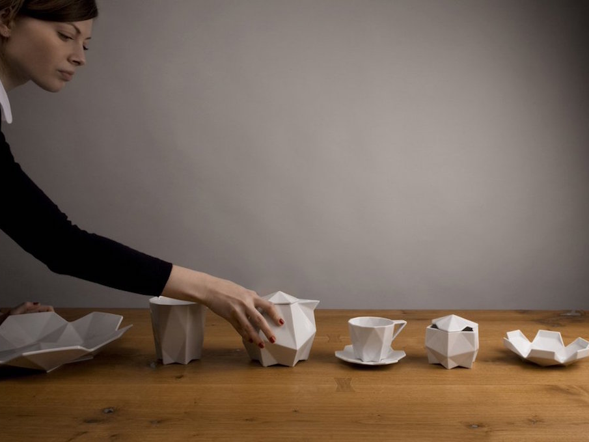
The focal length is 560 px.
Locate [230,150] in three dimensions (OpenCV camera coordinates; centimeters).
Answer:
(-20, -22, 177)

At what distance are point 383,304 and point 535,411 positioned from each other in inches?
40.6

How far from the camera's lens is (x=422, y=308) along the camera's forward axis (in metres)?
1.82

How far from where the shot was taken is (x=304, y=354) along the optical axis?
1021 millimetres

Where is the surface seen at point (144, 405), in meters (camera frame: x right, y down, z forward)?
(-0.21, 0.26, 0.81)

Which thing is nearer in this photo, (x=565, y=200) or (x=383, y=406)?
(x=383, y=406)

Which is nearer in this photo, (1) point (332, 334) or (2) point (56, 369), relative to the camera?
(2) point (56, 369)

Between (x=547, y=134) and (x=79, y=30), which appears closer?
(x=79, y=30)

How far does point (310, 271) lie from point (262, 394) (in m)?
0.96

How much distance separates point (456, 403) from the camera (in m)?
0.80

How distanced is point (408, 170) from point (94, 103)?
3.30 ft

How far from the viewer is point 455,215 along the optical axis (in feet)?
5.85

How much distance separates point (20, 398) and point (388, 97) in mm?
1322

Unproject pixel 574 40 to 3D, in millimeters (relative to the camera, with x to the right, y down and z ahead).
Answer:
(869, -560, 1733)

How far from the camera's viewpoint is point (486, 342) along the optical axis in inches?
45.7

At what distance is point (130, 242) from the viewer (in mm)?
1798

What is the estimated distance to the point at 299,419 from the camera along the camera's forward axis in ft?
2.44

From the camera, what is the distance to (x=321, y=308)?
5.96 feet

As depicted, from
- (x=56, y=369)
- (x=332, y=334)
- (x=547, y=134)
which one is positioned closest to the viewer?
(x=56, y=369)

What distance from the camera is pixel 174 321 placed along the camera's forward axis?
1.00m

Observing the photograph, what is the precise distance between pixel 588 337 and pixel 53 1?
4.16 feet

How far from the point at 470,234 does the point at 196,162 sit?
35.4 inches

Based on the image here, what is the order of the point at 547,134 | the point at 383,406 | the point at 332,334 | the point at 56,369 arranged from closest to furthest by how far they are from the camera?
the point at 383,406 → the point at 56,369 → the point at 332,334 → the point at 547,134
